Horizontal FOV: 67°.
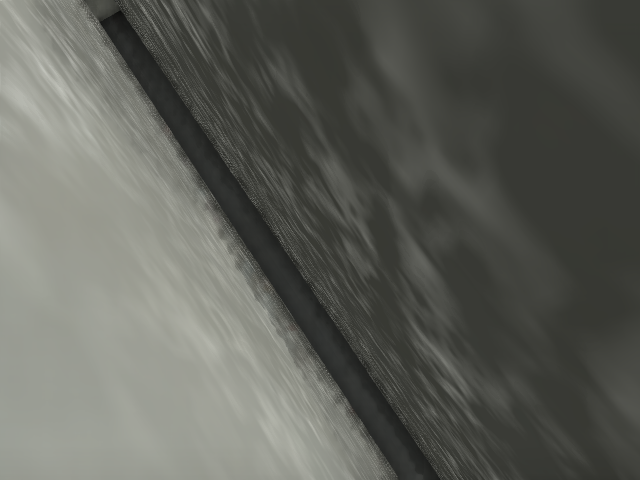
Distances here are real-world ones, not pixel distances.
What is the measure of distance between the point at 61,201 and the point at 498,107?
139mm

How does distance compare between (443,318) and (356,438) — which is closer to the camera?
(443,318)

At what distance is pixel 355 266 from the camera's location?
389 mm

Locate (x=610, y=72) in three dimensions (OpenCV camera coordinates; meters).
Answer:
(0.040, -0.023, 0.066)

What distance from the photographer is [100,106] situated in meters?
0.40

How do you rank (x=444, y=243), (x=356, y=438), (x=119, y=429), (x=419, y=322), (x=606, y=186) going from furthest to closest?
(x=356, y=438)
(x=419, y=322)
(x=444, y=243)
(x=119, y=429)
(x=606, y=186)

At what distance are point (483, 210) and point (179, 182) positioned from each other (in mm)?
602

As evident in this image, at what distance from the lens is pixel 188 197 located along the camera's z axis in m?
0.66

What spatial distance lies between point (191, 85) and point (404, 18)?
0.82 m

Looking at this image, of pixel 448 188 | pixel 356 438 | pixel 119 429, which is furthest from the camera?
pixel 356 438

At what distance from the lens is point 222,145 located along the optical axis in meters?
1.15

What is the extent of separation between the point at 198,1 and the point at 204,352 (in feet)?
0.74

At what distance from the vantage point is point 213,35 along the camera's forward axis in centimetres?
33.6

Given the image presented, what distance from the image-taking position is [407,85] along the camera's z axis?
12.2cm

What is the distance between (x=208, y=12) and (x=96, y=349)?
251 millimetres

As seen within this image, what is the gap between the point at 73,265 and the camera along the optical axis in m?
0.14

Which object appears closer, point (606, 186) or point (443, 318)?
point (606, 186)

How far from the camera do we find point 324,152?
0.25 meters

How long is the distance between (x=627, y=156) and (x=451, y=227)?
0.08 metres

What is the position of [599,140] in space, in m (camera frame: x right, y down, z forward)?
(0.044, -0.016, 0.075)

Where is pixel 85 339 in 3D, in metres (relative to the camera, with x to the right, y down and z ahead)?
(-0.056, 0.024, 0.115)

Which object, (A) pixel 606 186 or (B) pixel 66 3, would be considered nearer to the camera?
(A) pixel 606 186

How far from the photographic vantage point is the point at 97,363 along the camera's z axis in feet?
0.37
